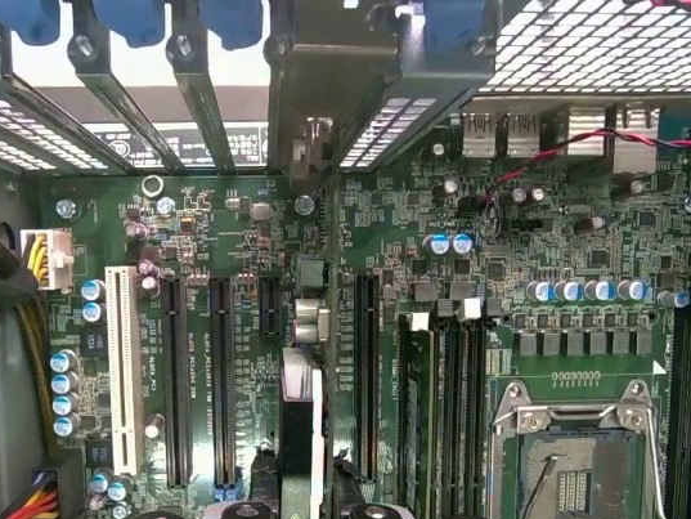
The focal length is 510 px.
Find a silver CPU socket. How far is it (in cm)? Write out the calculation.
Pixel: (569, 477)
Edge pixels: (491, 477), (659, 475)
Size in pixels = sqrt((659 - 491)^2 + (477 - 475)^2) = 168 px
True size ≈ 7.4 cm
Distance = focal length * true size / size in pixels = 510 * 7.4 / 168 = 22.5 cm
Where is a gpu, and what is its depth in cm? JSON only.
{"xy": [301, 451], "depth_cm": 13.0}
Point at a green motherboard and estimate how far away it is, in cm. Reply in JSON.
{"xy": [189, 232], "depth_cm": 21.4}
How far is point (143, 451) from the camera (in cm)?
21.8
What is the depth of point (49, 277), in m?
0.191
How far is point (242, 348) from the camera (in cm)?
21.9
